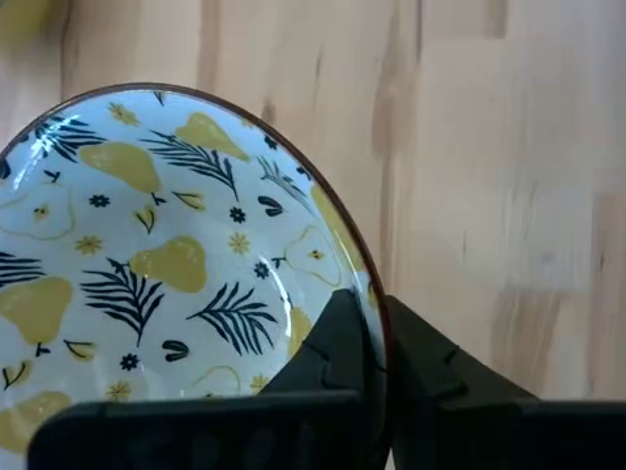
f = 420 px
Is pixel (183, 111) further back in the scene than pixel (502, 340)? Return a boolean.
false
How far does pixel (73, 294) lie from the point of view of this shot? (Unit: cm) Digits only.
13
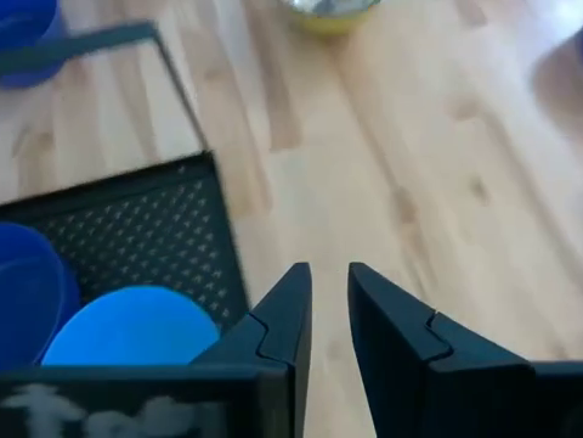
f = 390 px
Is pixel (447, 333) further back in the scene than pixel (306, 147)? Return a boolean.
false
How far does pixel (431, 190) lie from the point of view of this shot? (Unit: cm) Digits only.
34
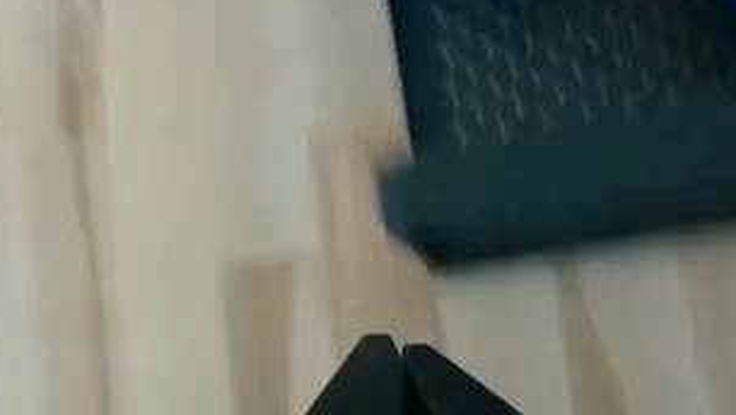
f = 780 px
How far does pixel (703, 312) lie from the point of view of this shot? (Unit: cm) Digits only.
29
